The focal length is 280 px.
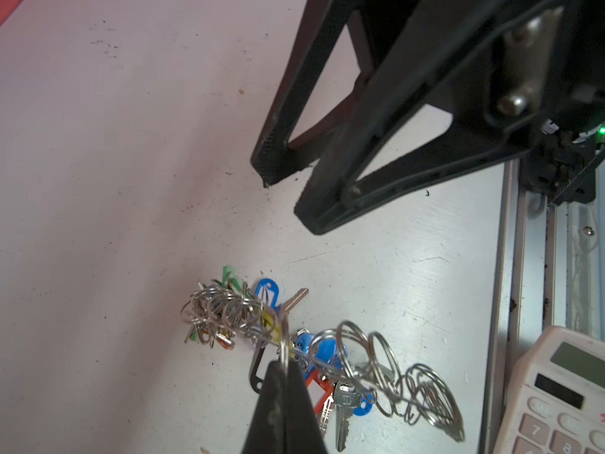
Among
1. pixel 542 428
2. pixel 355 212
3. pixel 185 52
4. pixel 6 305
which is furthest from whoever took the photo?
pixel 185 52

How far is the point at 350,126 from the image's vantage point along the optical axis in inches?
2.96

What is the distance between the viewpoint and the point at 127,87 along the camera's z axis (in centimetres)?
35.0

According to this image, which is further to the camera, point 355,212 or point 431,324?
point 431,324

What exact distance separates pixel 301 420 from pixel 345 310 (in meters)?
0.21

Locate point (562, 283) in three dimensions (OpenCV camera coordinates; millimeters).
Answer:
(252, 51, 297)

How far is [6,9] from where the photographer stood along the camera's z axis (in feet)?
1.30

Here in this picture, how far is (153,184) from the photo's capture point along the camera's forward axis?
12.19 inches

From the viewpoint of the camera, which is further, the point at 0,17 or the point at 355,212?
the point at 0,17

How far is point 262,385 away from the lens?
0.08 meters

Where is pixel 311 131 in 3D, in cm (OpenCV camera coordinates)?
(0.3, -3.6, 11.4)

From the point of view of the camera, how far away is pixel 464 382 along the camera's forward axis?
0.872 ft

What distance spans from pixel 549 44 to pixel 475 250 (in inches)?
10.50

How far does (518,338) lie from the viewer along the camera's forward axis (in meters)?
0.28

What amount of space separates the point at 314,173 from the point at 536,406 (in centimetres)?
27.8

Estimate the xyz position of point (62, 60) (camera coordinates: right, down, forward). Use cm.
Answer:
(-33.3, -21.6, 36.2)

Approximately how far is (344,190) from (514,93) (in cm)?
5.4

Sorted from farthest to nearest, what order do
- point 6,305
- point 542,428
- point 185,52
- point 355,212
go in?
point 185,52 > point 6,305 > point 542,428 > point 355,212

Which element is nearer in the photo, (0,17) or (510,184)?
(510,184)

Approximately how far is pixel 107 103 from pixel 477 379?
49.5cm

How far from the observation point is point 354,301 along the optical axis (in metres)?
0.28

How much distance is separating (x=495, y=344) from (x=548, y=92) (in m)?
0.26

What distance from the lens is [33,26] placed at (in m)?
0.38
